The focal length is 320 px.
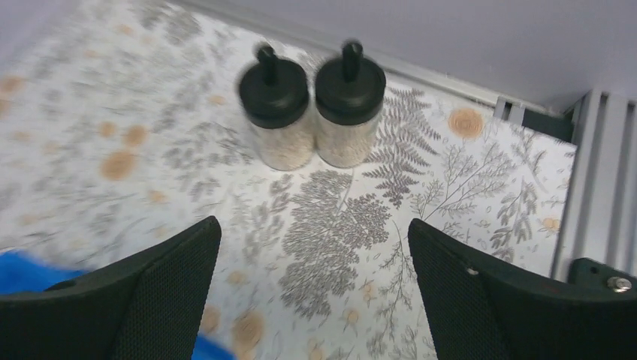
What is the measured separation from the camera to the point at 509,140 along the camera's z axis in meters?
0.37

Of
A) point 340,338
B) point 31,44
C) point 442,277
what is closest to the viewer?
point 442,277

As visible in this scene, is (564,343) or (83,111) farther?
(83,111)

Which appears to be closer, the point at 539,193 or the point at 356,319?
the point at 356,319

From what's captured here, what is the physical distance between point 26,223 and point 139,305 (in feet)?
1.22

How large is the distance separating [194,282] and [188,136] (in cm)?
29.6

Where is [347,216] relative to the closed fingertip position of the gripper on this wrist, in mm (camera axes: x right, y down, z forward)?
(31, 16, 189)

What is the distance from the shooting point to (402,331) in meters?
0.29

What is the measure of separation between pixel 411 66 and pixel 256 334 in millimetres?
372

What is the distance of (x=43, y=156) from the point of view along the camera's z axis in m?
0.37

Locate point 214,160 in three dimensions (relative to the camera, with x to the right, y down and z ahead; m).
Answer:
(-0.120, -0.026, 0.365)

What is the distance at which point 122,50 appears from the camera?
43.2 centimetres

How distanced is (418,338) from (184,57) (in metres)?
0.43

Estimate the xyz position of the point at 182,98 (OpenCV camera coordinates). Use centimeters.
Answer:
(-17.1, -10.6, 40.0)

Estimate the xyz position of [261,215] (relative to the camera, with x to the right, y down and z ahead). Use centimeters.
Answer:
(-6.1, 3.4, 34.0)

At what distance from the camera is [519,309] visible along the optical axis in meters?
0.07

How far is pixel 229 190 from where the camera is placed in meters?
0.35

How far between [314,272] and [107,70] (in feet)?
1.23

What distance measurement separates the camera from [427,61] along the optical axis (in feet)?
1.40

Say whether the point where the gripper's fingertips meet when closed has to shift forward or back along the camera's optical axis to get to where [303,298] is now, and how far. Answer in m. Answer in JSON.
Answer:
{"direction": "forward", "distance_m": 0.158}

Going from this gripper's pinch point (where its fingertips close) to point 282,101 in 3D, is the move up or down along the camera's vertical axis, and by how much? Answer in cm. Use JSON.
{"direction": "up", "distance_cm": 8.6}

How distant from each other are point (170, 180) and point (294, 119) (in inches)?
6.81

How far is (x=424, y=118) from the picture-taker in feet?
1.26

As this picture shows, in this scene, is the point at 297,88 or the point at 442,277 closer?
the point at 442,277

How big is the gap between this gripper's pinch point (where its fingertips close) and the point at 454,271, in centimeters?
6.6

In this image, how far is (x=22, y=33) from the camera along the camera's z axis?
44.3 centimetres

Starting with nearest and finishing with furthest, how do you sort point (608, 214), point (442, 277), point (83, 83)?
point (442, 277)
point (608, 214)
point (83, 83)
